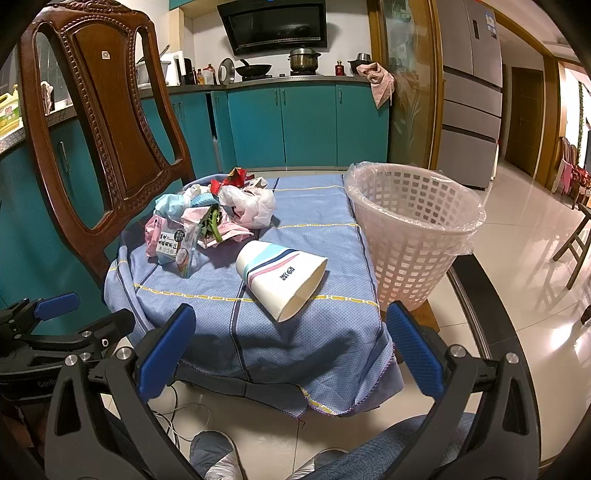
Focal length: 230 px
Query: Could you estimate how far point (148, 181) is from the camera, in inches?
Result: 15.4 inches
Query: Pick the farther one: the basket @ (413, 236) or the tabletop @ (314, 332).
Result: the basket
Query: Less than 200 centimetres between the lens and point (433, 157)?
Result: yep
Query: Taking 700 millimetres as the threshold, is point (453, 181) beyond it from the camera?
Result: nope
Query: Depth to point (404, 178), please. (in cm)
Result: 47.8 centimetres
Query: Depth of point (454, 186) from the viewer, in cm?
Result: 39.8 centimetres
